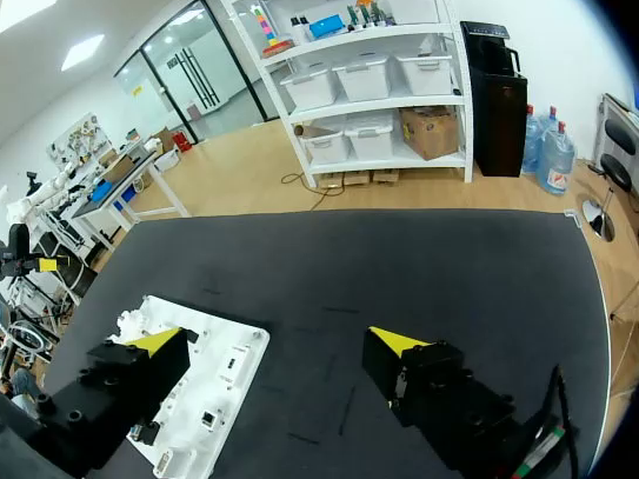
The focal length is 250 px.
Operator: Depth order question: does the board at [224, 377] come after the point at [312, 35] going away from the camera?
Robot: no
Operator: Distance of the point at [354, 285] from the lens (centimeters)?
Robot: roughly 31.1 centimeters
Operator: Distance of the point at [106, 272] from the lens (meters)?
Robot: roughly 0.545 meters
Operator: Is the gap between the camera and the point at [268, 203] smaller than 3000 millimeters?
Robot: yes
